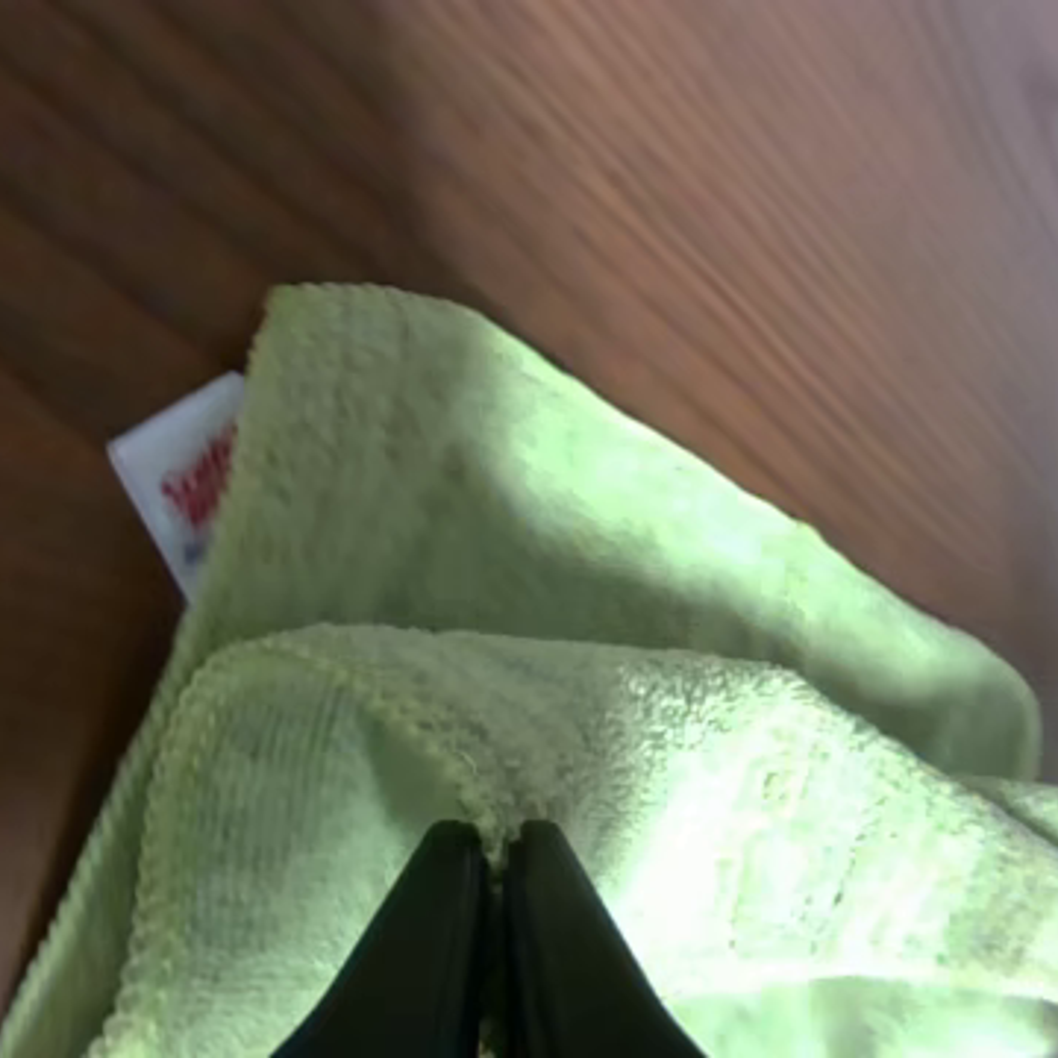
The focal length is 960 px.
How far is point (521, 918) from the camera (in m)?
0.073
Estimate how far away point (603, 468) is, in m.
0.179
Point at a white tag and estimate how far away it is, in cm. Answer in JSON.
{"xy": [168, 454], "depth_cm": 12.6}
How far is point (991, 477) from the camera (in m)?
0.318
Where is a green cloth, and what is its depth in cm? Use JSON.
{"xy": [750, 768], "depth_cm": 16.7}
